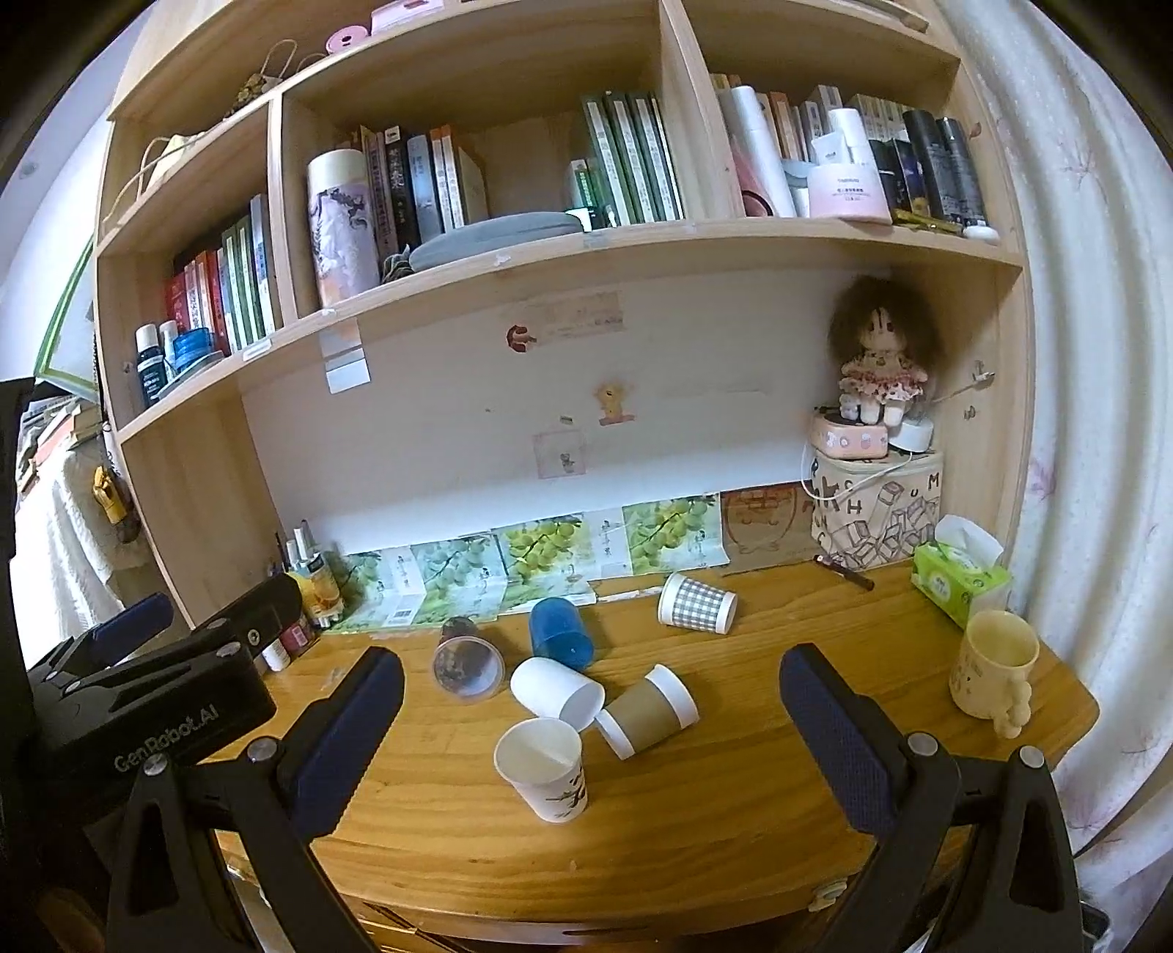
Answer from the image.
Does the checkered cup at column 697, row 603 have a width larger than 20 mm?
Yes.

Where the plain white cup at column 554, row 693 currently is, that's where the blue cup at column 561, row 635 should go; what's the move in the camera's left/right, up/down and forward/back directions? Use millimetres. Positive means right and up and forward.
-3, -42, -81

